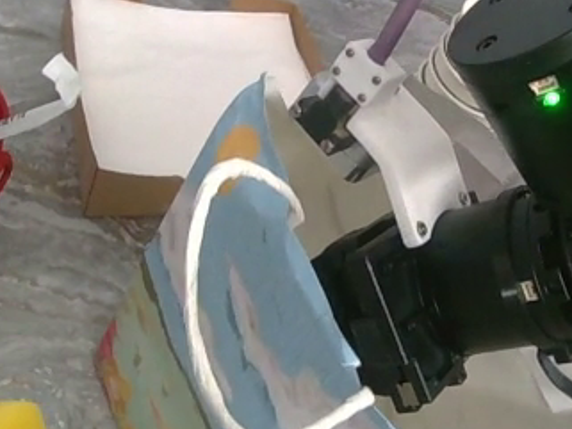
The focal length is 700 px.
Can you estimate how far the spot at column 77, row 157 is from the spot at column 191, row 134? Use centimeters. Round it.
~9 cm
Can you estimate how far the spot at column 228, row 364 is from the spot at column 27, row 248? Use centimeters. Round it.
~27 cm
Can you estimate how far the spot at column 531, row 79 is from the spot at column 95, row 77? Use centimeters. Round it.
~44 cm
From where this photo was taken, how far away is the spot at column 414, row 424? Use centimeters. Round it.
~32 cm
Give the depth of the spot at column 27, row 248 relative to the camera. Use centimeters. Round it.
~51 cm
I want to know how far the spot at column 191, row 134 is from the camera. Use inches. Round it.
~22 in
